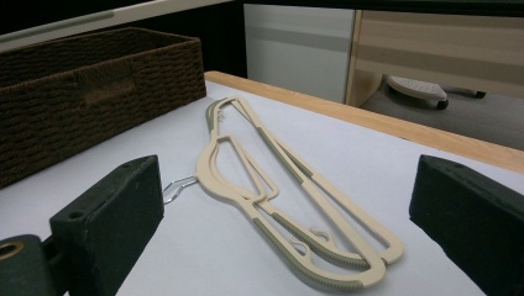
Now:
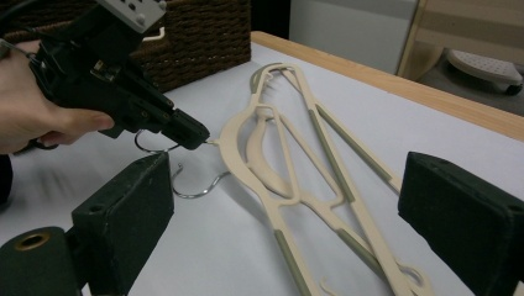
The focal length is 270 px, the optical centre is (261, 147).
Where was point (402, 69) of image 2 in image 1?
[349, 93]
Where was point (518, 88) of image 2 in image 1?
[445, 103]
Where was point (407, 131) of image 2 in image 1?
[328, 140]
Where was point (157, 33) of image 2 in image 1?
[124, 80]
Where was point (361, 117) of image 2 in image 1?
[294, 133]
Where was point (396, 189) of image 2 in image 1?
[316, 181]
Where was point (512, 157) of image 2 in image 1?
[399, 151]
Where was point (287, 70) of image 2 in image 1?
[235, 101]
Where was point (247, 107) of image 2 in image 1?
[204, 134]
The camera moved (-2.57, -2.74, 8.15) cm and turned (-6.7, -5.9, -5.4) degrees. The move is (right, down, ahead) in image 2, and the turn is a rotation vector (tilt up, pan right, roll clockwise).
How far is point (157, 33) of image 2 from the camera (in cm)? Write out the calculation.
Match in image 1: (124, 80)
Lens distortion: small
With the camera's turn undone = (124, 80) rotated by (6.7, 5.9, 5.4) degrees = (161, 38)
Parallax in y = 38 - 33 = 5 px, too small to triangulate
Depth: about 36.0 cm
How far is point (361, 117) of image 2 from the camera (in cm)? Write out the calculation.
Match in image 1: (294, 133)
Lens distortion: small
With the camera's turn undone = (294, 133) rotated by (6.7, 5.9, 5.4) degrees = (326, 105)
Parallax in x = 326 - 361 = -35 px
Pixels from centre = 326 - 261 = 65 px
Depth = (focal length * move right - pixels from centre * move ahead) / parallax = (270 * (-2.57) - 65 * 8.15) / (-35) = (-693.9 - 529.75) / (-35) = -1223.65 / (-35) = 35.0 cm
